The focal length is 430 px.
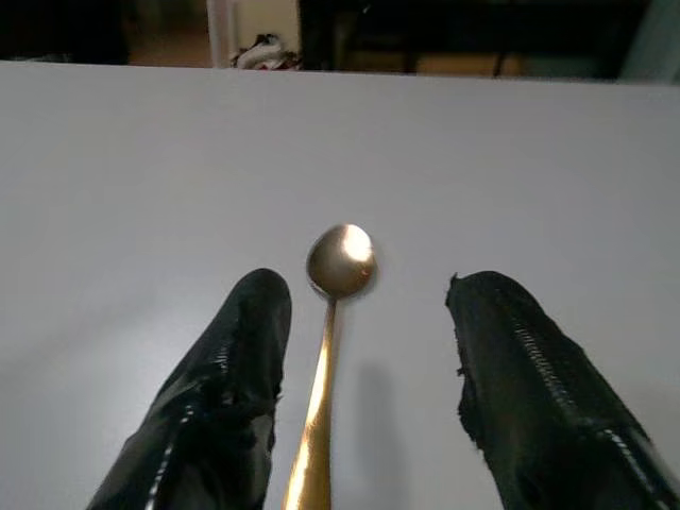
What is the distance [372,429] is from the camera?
17.0cm

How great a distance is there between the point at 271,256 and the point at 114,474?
191 mm

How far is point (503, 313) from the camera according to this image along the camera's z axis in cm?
7.7

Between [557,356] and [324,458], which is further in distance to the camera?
[324,458]

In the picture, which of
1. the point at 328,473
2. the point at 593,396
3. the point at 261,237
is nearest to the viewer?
the point at 593,396

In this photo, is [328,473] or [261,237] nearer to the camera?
[328,473]

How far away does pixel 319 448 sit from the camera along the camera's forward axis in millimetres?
165

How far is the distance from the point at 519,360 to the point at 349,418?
11.8cm

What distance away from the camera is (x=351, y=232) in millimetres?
262

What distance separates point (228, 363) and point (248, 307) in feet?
0.05

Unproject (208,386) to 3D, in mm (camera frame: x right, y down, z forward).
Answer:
(-19, 20, 63)

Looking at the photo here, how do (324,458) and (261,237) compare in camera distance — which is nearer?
(324,458)

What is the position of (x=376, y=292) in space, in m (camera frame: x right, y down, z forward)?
(0.019, 0.022, 0.223)

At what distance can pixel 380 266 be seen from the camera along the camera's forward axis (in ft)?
0.79

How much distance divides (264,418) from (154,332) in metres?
0.15

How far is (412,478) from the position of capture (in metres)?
0.16

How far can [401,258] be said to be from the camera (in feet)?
0.80

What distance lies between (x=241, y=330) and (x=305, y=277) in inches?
6.39

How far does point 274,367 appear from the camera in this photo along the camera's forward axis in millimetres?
82

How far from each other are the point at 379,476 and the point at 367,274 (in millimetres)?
104

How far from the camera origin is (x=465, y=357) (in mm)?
90

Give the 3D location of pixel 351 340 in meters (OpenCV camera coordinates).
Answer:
(0.005, 0.042, 0.202)

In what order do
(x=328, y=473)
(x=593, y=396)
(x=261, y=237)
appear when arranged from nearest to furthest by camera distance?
(x=593, y=396) → (x=328, y=473) → (x=261, y=237)
